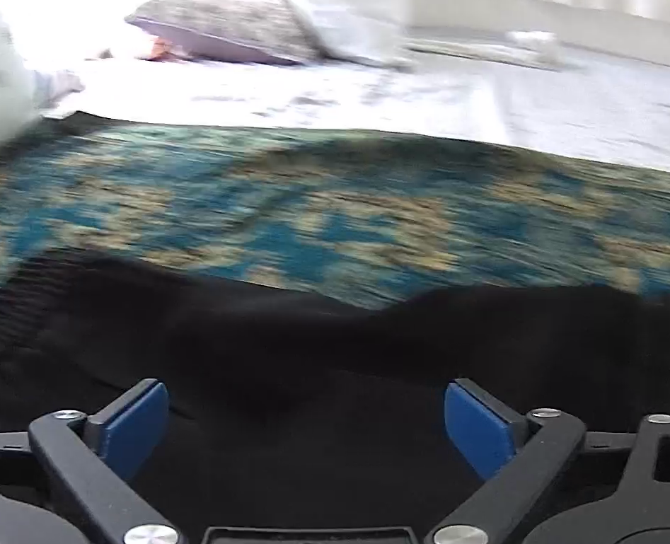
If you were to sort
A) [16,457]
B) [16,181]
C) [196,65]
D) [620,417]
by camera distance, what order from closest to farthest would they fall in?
[16,457] < [620,417] < [16,181] < [196,65]

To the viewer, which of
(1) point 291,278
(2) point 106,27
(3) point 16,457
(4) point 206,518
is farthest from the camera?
(2) point 106,27

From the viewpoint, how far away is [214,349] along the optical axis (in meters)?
0.233

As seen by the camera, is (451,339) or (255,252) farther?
(255,252)

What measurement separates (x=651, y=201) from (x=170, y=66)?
92.7 cm

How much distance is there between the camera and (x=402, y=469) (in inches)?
7.50

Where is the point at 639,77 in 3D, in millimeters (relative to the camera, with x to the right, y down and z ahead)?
(767, -477, 1097)

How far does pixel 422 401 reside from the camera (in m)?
0.218

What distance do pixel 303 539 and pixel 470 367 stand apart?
17.8cm

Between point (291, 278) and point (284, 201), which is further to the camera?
point (284, 201)

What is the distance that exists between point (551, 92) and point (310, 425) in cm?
85.6

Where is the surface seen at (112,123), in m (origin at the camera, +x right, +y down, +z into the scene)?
(-0.289, -0.194, 0.628)

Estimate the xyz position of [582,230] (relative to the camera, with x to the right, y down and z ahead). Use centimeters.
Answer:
(19.4, -3.1, 38.1)

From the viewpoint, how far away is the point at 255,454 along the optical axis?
0.195m

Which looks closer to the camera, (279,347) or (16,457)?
(16,457)

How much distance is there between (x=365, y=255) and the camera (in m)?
0.346

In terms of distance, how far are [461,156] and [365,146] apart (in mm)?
91

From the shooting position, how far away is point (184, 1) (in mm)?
956

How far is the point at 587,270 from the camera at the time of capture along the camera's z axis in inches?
13.15

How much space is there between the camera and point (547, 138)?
1.990ft

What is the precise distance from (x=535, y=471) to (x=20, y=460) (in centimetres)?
9.0

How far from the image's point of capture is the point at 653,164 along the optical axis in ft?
1.802

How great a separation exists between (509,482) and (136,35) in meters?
1.408
